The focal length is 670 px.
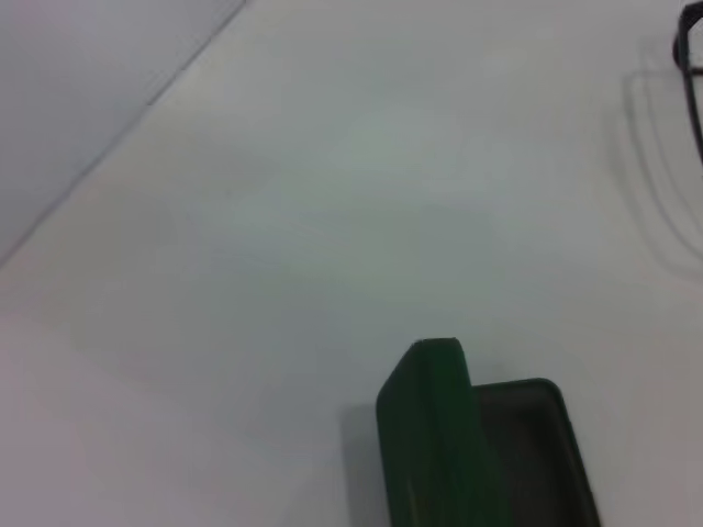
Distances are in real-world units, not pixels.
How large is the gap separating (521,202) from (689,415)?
132 mm

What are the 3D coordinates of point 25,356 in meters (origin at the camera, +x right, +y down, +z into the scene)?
(-0.156, 0.044, 0.332)

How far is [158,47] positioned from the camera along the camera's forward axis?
39.3 centimetres

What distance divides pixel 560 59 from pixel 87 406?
0.34 metres

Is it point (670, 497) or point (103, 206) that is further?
point (103, 206)

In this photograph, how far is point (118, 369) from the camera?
326 mm

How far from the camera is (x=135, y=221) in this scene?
36.9cm

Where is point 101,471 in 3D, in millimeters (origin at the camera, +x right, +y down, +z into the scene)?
(-108, 92, 301)

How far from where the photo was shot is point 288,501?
0.29 meters

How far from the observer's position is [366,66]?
421 millimetres

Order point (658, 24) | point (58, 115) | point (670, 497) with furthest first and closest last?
point (658, 24) > point (58, 115) > point (670, 497)

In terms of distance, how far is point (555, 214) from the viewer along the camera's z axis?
0.36 metres

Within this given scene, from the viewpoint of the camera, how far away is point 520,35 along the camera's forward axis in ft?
1.41

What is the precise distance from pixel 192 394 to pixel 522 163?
217 mm

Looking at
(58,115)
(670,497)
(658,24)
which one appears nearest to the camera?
(670,497)

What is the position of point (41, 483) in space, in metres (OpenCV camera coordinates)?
(-0.135, 0.097, 0.300)

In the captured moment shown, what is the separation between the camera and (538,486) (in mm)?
278

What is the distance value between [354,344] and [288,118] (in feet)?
0.50

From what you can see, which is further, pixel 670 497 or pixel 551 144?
pixel 551 144

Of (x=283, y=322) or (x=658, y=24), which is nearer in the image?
(x=283, y=322)

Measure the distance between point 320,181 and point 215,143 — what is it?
2.72 inches

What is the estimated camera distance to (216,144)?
394mm

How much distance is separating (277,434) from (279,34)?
0.868 feet
